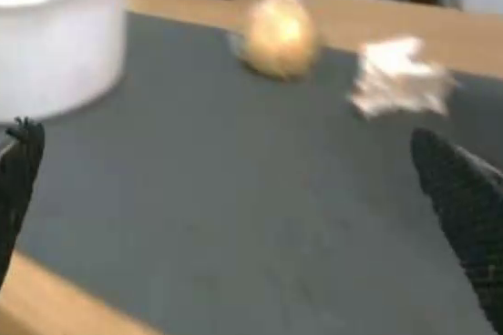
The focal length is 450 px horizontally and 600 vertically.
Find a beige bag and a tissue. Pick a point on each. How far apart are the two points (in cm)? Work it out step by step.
Beige bag: pixel (278, 36), depth: about 45.7 cm
Tissue: pixel (398, 78), depth: about 41.4 cm
Gap in the image plane: about 11.1 cm
Depth gap = 45.7 - 41.4 = 4.3 cm
Total distance = sqrt(gap in the image plane^2 + depth gap^2) = sqrt(11.1^2 + 4.3^2) = 11.9 cm
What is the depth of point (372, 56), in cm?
42.5
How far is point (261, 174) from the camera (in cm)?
34.4
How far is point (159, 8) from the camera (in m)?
0.710
